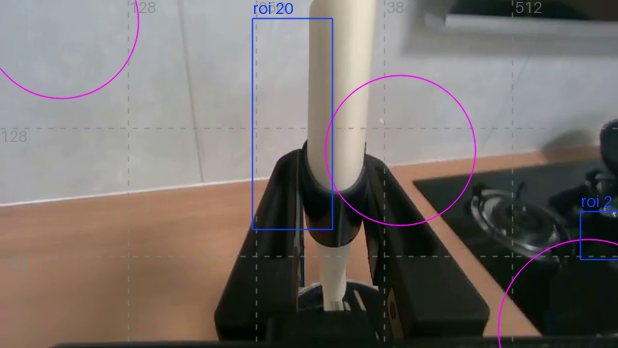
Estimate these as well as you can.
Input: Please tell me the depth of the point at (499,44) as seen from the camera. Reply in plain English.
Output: The point at (499,44) sits about 707 mm away.
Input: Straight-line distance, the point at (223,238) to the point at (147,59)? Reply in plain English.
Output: ~333 mm
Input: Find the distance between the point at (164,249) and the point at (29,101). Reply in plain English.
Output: Somewhere around 331 mm.
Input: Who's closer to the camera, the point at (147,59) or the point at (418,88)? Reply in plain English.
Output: It looks like the point at (147,59) is nearer.
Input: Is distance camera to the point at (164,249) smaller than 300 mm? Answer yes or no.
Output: no
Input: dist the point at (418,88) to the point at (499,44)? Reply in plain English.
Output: ~211 mm
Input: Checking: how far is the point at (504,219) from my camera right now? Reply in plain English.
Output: Close to 697 mm.
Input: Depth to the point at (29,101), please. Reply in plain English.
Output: Close to 513 mm.
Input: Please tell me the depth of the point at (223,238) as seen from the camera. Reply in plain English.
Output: About 569 mm from the camera.
